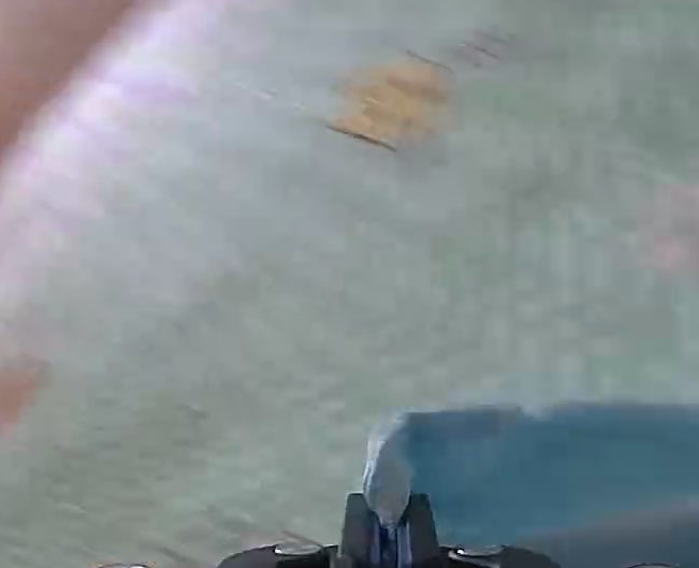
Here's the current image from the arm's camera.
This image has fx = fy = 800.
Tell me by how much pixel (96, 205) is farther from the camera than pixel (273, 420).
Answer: 42.7 centimetres
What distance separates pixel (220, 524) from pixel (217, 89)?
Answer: 50.8 centimetres
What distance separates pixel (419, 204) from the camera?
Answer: 39.1 centimetres
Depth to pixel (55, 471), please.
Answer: 47.6 centimetres
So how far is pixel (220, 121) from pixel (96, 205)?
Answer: 18.9 centimetres
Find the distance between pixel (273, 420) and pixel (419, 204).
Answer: 12.6 centimetres
